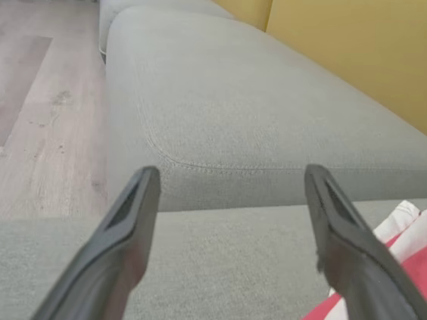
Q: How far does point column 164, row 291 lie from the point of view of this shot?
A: 229 millimetres
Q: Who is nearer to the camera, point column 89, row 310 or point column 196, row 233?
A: point column 89, row 310
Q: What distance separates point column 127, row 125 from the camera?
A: 576 millimetres
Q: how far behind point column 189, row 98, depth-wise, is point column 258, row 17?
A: 935 millimetres
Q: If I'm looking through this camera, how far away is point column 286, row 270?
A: 259 millimetres
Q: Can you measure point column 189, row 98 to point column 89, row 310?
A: 530 millimetres
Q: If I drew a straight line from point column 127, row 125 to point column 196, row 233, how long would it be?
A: 329 millimetres
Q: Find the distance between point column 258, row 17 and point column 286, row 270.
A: 1430 millimetres
